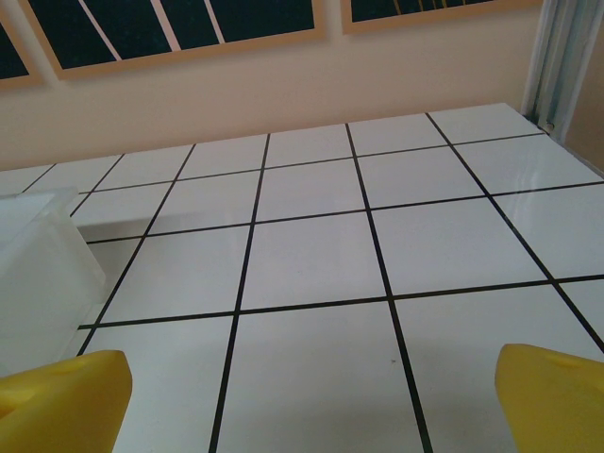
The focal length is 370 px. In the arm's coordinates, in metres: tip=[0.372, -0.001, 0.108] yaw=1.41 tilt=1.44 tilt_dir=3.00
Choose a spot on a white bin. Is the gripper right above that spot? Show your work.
White bin: at (51, 274)
Going straight down, the gripper lands: below the picture
Gap right in the picture ~ -0.164 m
Gap up in the picture ~ 0.113 m
Picture right, in the arm's axes = (cos(yaw), sin(yaw)) = (cos(1.41), sin(1.41)) = (0.160, 0.987)
Picture up, in the arm's axes = (-sin(yaw), cos(yaw)) = (-0.987, 0.160)
Move = gap right * picture right + gap up * picture up = -0.164 * (0.160, 0.987) + 0.113 * (-0.987, 0.160) = (-0.138, -0.144) m
Target = tip + move = (0.372, -0.001) + (-0.138, -0.144) = (0.234, -0.145) m
Distance to move = sqrt((-0.138)**2 + (-0.144)**2) = 0.199 m
Lined up (within 0.02 m)? 0.199 >= 0.02, so no
